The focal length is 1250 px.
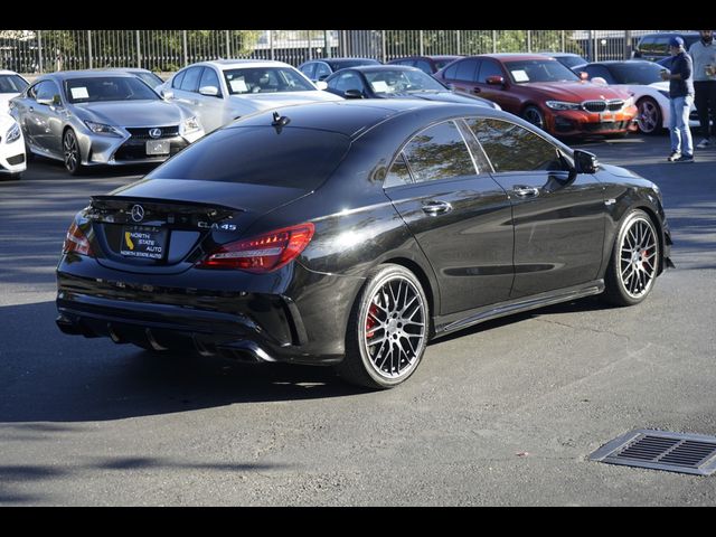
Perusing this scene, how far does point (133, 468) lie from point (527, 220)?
340 cm

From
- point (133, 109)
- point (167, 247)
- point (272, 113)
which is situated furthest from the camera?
point (133, 109)

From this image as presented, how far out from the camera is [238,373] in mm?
7488

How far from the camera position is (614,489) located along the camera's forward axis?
17.6ft

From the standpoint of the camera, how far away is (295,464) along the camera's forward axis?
579 centimetres

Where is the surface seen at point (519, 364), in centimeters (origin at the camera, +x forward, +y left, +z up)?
(754, -97, -57)

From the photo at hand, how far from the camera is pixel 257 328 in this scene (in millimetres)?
6578

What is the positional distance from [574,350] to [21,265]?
18.1 ft

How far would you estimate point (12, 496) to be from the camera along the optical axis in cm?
536

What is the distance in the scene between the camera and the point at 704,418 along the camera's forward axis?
6.38 metres

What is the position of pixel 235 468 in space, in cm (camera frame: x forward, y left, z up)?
(574, 56, -91)

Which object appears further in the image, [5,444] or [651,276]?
[651,276]

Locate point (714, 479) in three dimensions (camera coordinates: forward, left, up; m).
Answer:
(5.48, -1.56, -0.92)

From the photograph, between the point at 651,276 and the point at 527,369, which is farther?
the point at 651,276

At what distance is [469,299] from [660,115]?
16.3 meters

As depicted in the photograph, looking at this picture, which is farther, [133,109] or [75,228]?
[133,109]

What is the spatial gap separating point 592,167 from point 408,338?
7.39 feet

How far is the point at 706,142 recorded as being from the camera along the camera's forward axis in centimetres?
2036

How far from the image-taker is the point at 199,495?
536 centimetres

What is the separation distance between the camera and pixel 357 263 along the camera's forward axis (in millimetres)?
6910

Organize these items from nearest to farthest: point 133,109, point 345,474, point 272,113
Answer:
point 345,474, point 272,113, point 133,109

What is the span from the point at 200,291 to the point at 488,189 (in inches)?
86.3

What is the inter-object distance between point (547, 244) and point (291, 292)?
7.51 ft
